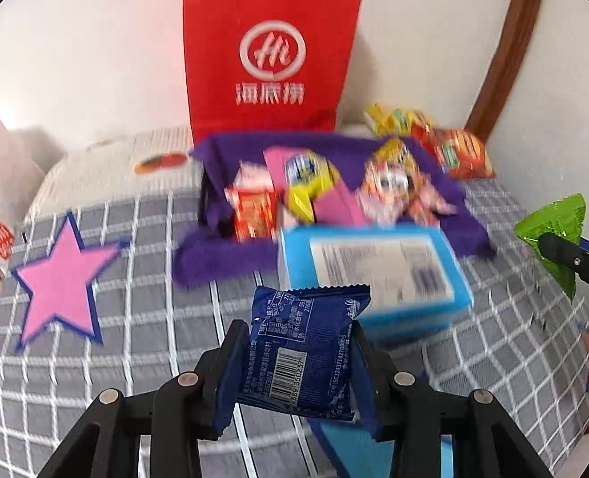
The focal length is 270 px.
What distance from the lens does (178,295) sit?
226 millimetres

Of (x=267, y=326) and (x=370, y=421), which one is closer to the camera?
(x=370, y=421)

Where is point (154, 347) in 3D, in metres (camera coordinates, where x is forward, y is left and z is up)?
(0.191, 0.117, -0.088)

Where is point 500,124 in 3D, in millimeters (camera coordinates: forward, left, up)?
(528, -547, 319)

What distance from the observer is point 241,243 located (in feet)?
0.750

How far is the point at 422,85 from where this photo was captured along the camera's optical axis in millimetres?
496

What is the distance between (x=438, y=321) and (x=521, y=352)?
15.0cm

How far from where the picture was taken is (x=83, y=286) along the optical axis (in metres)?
0.214

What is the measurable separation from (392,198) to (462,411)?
240 millimetres

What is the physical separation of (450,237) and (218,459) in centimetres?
30.8

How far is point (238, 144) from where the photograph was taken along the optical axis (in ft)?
1.167

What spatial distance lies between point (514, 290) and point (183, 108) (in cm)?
59.1

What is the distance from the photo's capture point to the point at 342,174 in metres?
0.367

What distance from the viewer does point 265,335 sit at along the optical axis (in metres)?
0.105

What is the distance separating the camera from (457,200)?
0.322m

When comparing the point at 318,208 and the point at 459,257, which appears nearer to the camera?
the point at 318,208

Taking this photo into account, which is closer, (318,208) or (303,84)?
(318,208)
